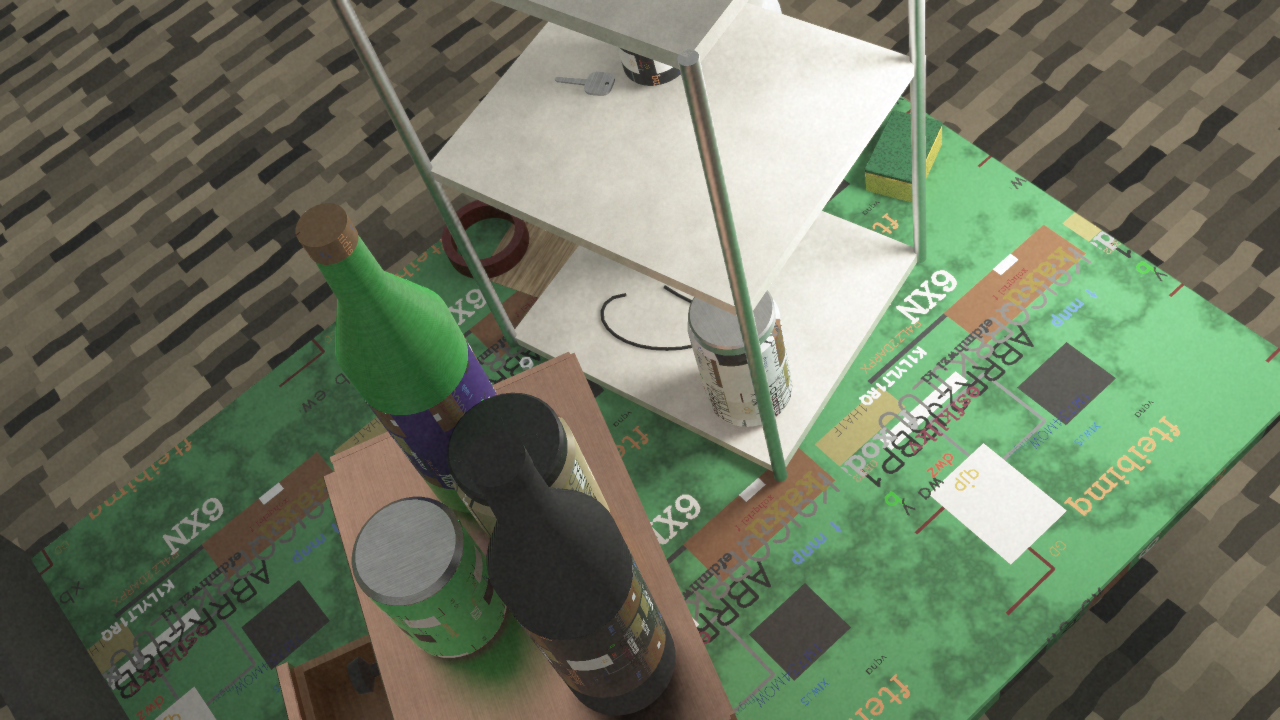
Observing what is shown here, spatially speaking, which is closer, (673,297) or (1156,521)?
(1156,521)

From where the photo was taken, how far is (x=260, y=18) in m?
2.874

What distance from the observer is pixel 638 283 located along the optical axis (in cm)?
145.4

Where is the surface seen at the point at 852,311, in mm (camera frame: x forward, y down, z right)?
(1384, -51, 222)

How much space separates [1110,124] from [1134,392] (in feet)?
3.804

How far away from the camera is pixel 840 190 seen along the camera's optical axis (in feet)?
4.877

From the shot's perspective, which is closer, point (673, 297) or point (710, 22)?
point (710, 22)

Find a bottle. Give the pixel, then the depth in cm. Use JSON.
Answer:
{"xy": [571, 582], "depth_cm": 70.0}

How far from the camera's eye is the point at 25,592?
132.5cm

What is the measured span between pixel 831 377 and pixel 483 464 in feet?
2.510

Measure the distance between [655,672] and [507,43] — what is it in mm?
2053

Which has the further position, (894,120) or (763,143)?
(894,120)

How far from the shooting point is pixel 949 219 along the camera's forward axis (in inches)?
56.67

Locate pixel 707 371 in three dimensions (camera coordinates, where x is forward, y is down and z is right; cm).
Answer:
(126.1, 1.1, 6.4)

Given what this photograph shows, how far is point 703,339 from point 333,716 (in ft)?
1.651

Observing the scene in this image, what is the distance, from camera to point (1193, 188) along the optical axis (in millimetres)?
2215

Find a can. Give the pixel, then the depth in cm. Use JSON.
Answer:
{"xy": [428, 577], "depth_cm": 82.2}

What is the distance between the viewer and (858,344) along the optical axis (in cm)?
136.3

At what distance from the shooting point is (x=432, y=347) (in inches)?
31.80
